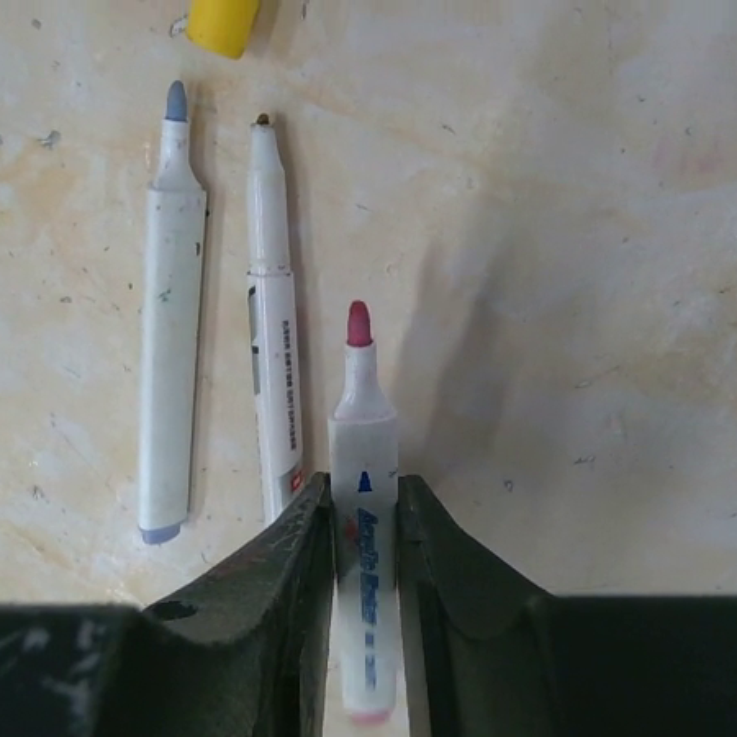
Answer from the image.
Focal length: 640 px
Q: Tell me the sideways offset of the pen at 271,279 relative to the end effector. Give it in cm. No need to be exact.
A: left: 2
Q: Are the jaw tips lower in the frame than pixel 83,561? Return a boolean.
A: false
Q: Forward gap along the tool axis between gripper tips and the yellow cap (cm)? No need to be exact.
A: 4
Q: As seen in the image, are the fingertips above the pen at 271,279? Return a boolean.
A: false
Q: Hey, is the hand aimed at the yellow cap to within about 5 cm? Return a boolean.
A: false
